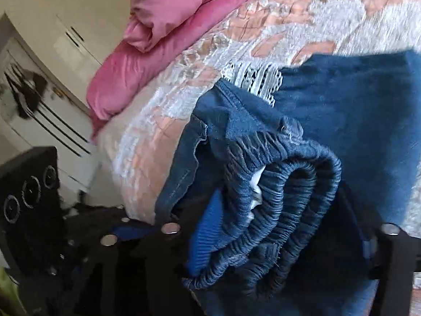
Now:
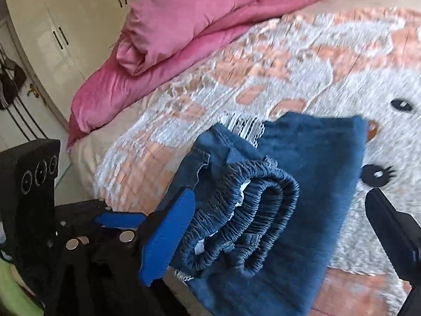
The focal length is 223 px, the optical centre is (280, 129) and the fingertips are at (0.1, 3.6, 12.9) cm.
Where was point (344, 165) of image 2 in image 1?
[400, 120]
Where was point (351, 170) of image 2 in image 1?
[411, 128]
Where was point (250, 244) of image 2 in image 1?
[266, 259]
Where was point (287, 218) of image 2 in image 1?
[321, 216]
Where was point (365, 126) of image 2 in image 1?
out of view
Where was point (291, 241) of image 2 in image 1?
[329, 244]
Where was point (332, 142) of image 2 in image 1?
[379, 88]
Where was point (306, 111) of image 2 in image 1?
[338, 52]
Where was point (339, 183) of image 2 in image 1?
[395, 148]
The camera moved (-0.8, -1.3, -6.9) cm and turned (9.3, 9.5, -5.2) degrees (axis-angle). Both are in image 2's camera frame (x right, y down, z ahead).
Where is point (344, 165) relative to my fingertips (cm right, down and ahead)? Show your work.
In image 1: (400, 120)
Lens distortion: too large to triangulate
Estimated depth ≈ 19.2 cm
Right of the camera ≈ 5.8 cm
Down from the camera ≈ 3.2 cm
Offset = (right, down, depth) − fingertips = (5.8, 3.2, 19.2) − (0.1, 3.6, 12.9) = (5.7, -0.4, 6.3) cm
Between the fingers? no
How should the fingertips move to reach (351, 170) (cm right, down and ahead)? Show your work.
In image 1: (411, 128)
Lens distortion: too large to triangulate
Estimated depth ≈ 18.7 cm
Right of the camera ≈ 6.3 cm
Down from the camera ≈ 3.6 cm
Offset = (right, down, depth) − fingertips = (6.3, 3.6, 18.7) − (0.1, 3.6, 12.9) = (6.2, 0.0, 5.8) cm
Between the fingers? no
